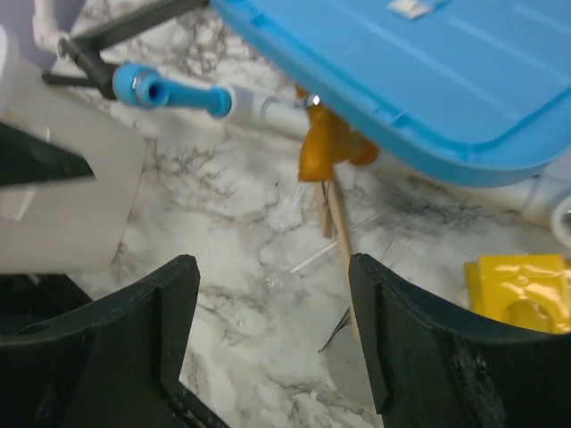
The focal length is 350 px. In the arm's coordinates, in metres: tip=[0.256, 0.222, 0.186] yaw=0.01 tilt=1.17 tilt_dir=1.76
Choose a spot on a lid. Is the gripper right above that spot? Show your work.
Lid: at (457, 85)
Spot straight below the gripper: (360, 285)
Error right in the image ≈ 0.085 m
Error up in the image ≈ 0.089 m
Image right, in the arm's axes = (cos(yaw), sin(yaw)) = (cos(0.01), sin(0.01)) = (1.000, 0.010)
Image up, in the arm's axes = (-sin(yaw), cos(yaw)) = (-0.010, 1.000)
Move = error right · image right + error up · image up = 0.085 · (1.000, 0.010) + 0.089 · (-0.010, 1.000) = (0.084, 0.090) m
New position = tip + move = (0.256, 0.222) + (0.084, 0.090) = (0.340, 0.312) m
Distance to move = √(0.084² + 0.090²) = 0.123 m
Lined up (within 0.02 m)? 0.123 ≥ 0.02, so no
